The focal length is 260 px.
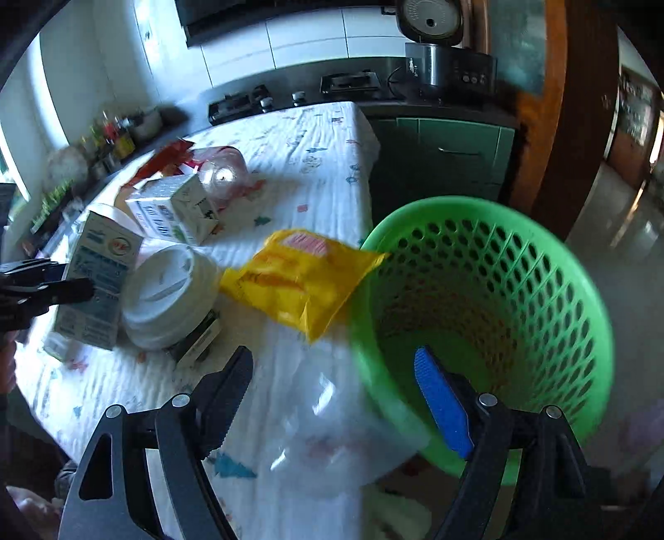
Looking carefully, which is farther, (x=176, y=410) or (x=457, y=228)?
(x=457, y=228)

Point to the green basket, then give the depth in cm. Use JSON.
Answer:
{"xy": [540, 290], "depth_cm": 23.5}

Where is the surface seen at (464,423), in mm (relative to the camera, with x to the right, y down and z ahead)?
(41, 43, 62)

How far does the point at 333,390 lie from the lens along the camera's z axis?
0.137 m

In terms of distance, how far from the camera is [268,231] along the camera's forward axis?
0.231m

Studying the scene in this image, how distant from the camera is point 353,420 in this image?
0.124 meters

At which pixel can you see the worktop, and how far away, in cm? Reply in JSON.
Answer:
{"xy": [290, 166], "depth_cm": 31.4}

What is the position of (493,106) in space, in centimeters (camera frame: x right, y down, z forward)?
(54.7, -59.5, 57.5)

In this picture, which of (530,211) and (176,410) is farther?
(530,211)

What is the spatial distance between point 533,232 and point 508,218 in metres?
0.035

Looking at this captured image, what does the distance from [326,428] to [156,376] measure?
0.133 m

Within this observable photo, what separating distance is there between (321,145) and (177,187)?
0.232 meters

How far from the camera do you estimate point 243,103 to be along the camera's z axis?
0.736 metres

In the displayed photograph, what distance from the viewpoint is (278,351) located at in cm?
15.6

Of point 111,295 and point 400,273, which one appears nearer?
point 111,295

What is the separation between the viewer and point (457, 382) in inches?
3.11

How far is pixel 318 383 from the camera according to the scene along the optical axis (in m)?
0.140

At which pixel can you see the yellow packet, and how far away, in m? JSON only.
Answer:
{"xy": [299, 274], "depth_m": 0.136}

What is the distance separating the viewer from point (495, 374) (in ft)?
1.035

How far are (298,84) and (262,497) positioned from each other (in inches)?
50.46
